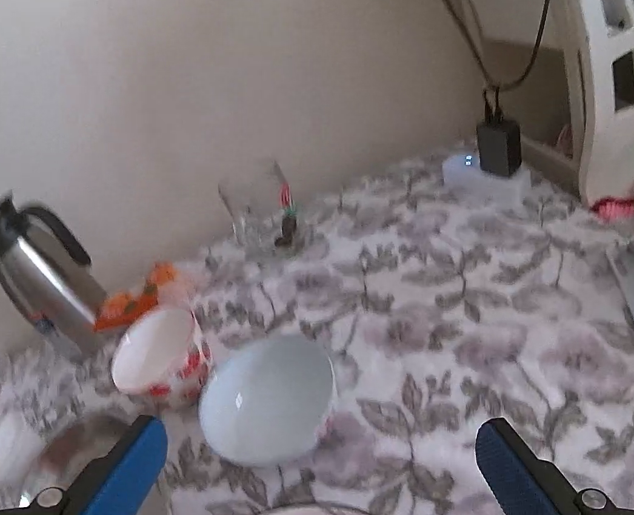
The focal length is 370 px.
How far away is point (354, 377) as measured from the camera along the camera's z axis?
0.992ft

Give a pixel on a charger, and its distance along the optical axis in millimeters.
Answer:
[497,148], 376 millimeters

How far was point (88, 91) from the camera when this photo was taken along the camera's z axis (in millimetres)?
446

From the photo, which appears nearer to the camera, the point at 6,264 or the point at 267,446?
the point at 267,446

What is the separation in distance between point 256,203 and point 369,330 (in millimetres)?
195

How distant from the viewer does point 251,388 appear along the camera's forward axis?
0.990 feet

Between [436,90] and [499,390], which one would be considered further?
[436,90]

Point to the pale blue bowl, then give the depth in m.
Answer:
[266, 403], 0.294 m

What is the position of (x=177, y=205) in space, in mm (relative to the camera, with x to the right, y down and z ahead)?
(-225, -89, 572)

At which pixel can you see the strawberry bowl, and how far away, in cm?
(160, 355), 39.4 cm

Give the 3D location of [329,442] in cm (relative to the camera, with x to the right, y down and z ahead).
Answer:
(1.0, 14.2, 26.2)

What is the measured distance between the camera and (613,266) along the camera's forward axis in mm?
278

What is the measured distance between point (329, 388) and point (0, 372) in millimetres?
742

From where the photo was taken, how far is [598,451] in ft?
0.57

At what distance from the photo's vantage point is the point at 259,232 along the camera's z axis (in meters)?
0.44

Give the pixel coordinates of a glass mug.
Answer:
(260, 212)

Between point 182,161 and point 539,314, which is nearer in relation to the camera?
point 539,314

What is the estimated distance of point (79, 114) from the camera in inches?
18.06

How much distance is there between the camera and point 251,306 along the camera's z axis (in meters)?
0.43

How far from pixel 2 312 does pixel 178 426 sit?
0.59 meters

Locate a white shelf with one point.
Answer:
(633, 33)

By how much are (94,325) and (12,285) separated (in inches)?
5.69
